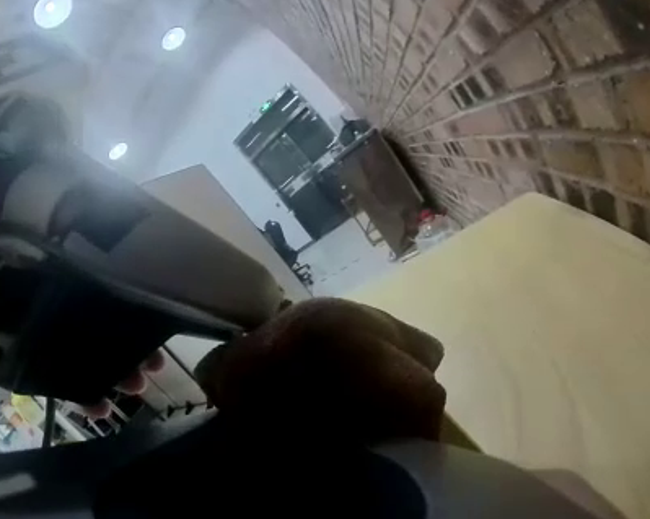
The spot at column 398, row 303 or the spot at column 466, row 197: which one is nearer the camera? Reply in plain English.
The spot at column 398, row 303, I think.
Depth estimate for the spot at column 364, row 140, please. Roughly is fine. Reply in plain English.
Approximately 1.7 m.
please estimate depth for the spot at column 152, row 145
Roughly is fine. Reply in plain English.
Somewhere near 4.7 m.
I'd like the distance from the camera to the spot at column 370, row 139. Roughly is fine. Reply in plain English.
That's 1.7 m.
